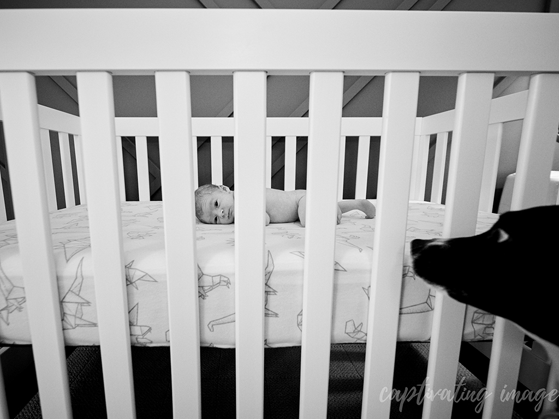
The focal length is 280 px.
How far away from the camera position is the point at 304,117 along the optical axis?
1.54m

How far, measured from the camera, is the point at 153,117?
1.55 metres

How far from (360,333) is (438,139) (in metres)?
1.17

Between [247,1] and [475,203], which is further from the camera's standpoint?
[247,1]

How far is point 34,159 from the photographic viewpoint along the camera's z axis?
1.41 feet

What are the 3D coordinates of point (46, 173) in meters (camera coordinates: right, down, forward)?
(-0.99, -0.15, 1.18)

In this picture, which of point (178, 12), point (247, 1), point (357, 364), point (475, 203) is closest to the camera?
point (178, 12)

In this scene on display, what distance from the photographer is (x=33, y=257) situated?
1.48 feet

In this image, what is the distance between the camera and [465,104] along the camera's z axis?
0.45m

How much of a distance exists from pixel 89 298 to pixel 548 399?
854mm

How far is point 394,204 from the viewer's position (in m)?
0.46

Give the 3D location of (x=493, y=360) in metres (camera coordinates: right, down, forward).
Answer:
(0.39, 0.28, 0.52)

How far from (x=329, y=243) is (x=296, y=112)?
51.2 inches

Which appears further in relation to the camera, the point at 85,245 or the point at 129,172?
the point at 129,172

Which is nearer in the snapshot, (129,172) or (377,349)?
(377,349)

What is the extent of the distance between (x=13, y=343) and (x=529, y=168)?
3.15ft

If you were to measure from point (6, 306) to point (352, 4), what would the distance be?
1.86 m

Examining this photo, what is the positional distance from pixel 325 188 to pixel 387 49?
0.23m

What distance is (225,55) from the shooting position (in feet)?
1.37

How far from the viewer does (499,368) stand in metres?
0.51

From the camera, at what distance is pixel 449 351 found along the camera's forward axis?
505 millimetres

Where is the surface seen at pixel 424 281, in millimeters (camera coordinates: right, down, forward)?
(200, 99, 391)

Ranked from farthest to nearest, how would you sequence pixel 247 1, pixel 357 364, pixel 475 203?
pixel 247 1 → pixel 357 364 → pixel 475 203
